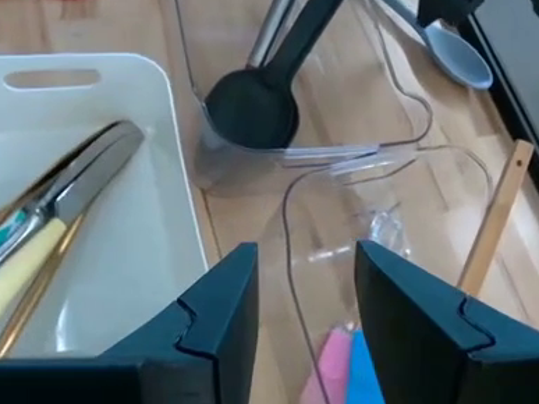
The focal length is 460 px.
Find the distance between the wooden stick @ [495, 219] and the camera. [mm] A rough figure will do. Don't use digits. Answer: three hundred twenty-four millimetres
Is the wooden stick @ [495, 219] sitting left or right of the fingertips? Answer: right
